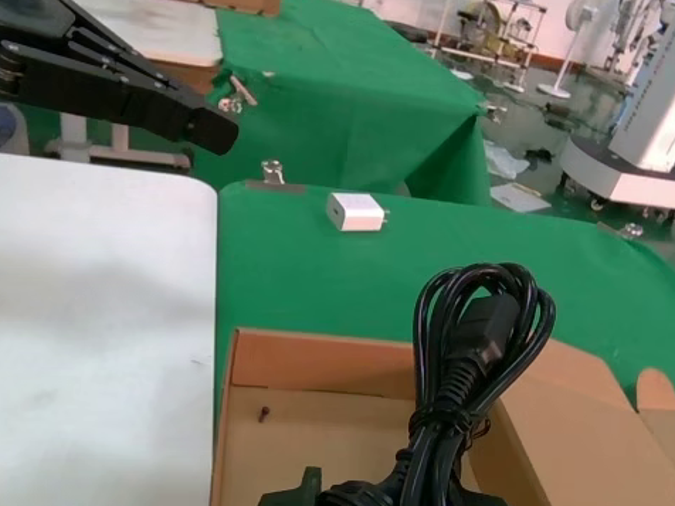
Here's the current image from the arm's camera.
[INFO] dist the carton floor near (307, 447) to the spot at pixel (278, 220): 313mm
[INFO] estimated 3D distance, the spot at pixel (549, 61) to the spot at pixel (19, 90): 6453mm
[INFO] the carton floor near (307, 447) z-depth: 369mm
[INFO] proximity winner the spot at pixel (19, 90) vs the spot at pixel (641, 376): the spot at pixel (19, 90)
[INFO] depth of the spot at pixel (75, 363): 392mm
[INFO] the spot at pixel (549, 61) camera range: 5912mm
